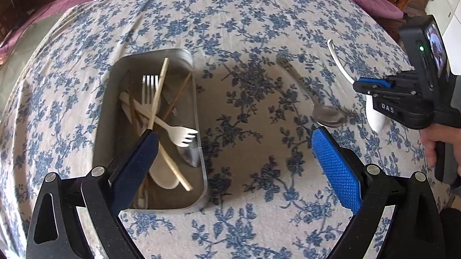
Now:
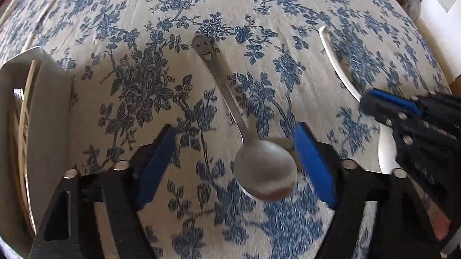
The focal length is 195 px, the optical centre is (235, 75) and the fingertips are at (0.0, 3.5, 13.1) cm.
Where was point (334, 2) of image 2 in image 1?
[346, 39]
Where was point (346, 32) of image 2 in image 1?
[355, 57]
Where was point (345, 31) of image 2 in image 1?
[354, 56]
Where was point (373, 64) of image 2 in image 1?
[372, 73]
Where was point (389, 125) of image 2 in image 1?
[369, 93]
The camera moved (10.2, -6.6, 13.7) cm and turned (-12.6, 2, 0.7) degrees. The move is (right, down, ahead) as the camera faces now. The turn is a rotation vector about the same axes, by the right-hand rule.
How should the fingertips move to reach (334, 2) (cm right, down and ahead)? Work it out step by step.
Same point in image 1: (346, 39)
Lens distortion: too large to triangulate
Depth by eye ≈ 24.4 cm
Right of the camera ≈ 14.4 cm
Down from the camera ≈ -10.7 cm
From the fingertips = (right, down, depth) − fingertips = (14.4, -10.7, 24.4) − (0.0, 3.5, 13.1) = (14.4, -14.2, 11.3) cm
Between the fingers? no
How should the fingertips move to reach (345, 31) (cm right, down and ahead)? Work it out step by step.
Same point in image 1: (354, 56)
Lens distortion: too large to triangulate
Depth by eye ≈ 21.5 cm
Right of the camera ≈ 14.0 cm
Down from the camera ≈ -5.6 cm
From the fingertips = (right, down, depth) − fingertips = (14.0, -5.6, 21.5) − (0.0, 3.5, 13.1) = (14.0, -9.1, 8.4) cm
Between the fingers? no
